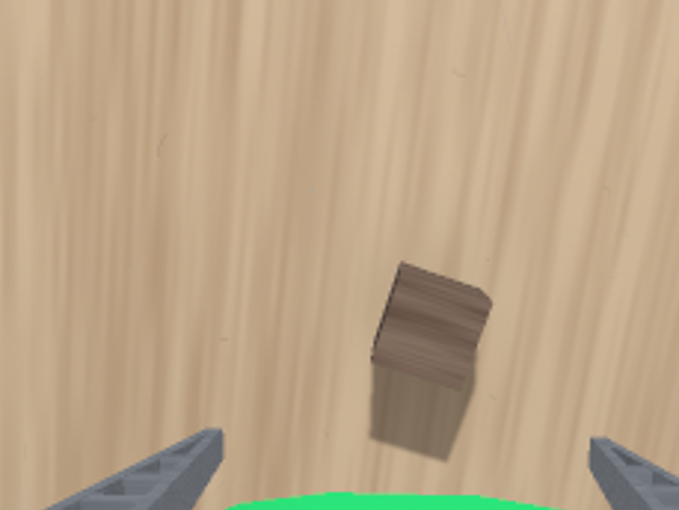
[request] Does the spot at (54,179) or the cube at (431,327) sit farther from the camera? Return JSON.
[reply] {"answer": "spot at (54,179)"}
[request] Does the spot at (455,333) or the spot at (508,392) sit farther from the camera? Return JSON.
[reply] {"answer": "spot at (508,392)"}
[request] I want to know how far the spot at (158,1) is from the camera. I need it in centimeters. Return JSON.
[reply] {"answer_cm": 16.1}
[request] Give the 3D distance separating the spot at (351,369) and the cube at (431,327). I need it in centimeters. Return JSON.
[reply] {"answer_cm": 3.2}
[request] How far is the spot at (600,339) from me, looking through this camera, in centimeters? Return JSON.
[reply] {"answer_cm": 15.8}
